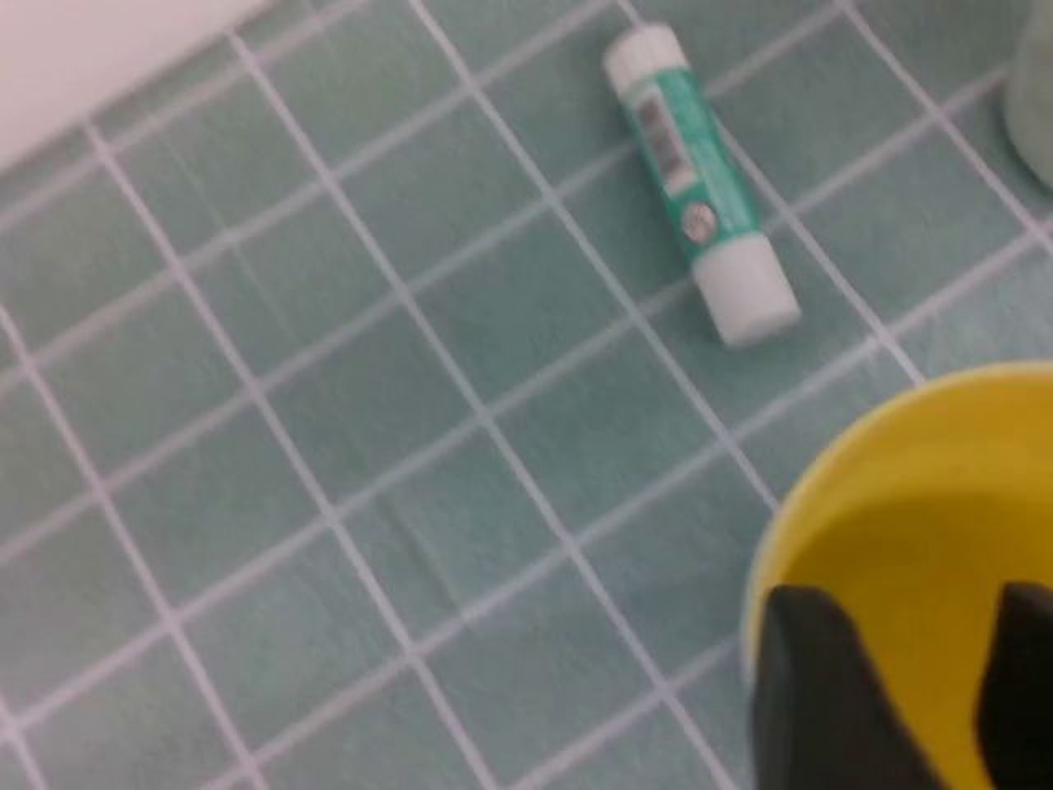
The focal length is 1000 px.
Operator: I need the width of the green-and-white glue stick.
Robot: It's about 2 cm across.
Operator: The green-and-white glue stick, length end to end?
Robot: It measures roughly 9 cm.
